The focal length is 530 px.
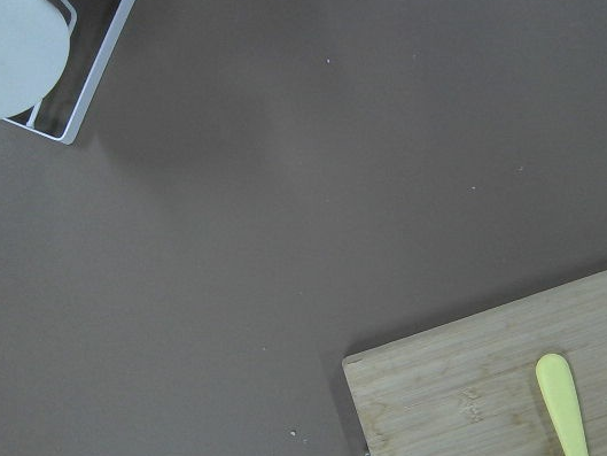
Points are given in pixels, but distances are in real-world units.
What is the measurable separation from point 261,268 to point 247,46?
0.156 metres

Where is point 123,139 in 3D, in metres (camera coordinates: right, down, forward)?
(-0.125, -0.062, 0.376)

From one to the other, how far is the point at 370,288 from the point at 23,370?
0.243 m

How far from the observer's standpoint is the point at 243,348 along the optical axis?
0.367 meters

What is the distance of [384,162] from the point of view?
370 millimetres

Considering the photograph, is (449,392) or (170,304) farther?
(170,304)

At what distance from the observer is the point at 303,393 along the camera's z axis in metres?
0.364

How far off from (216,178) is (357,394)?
17.4 centimetres

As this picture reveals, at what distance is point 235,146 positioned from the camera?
373 millimetres

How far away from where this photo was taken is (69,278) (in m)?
0.373

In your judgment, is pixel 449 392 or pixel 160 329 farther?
pixel 160 329

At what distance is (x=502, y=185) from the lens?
36.6cm

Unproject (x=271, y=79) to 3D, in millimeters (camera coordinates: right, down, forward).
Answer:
(-22, -104, 375)

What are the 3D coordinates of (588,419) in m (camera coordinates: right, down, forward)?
(0.185, 0.125, 0.342)

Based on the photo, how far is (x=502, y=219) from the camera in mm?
365

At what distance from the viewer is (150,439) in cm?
36.6

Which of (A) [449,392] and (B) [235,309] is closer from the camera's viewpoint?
(A) [449,392]

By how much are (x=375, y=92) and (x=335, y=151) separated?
5.0cm

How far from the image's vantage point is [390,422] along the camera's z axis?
1.136 ft

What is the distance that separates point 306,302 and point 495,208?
146 millimetres

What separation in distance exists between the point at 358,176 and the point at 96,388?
0.231m
